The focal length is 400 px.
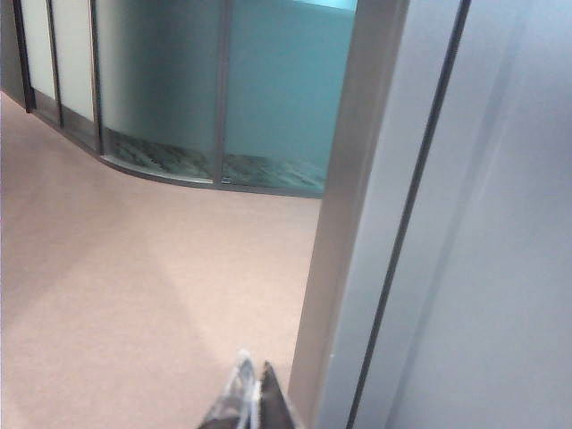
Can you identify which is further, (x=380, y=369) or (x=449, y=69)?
(x=380, y=369)

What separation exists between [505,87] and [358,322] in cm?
15.0

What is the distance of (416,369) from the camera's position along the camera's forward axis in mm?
278

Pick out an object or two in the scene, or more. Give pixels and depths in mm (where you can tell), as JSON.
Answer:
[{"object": "curved glass wall", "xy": [180, 99]}, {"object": "grey metal frame post", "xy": [344, 296], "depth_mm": 235}]

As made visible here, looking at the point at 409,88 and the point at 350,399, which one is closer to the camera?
the point at 409,88

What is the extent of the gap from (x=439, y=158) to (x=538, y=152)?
6.2 centimetres

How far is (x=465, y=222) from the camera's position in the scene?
0.234 metres

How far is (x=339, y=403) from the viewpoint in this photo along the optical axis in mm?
273

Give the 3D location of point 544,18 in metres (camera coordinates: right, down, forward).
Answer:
(0.119, -0.094, 0.192)

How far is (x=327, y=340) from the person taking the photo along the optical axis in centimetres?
26.3

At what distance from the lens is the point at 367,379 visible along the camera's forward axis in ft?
0.870

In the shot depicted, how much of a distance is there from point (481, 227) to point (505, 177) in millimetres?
31

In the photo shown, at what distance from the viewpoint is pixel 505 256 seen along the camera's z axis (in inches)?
9.79

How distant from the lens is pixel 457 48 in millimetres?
185

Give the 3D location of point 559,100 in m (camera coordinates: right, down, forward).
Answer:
(0.139, -0.060, 0.212)

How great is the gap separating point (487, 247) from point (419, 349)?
0.268 ft

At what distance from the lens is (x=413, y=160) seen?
20.5 cm
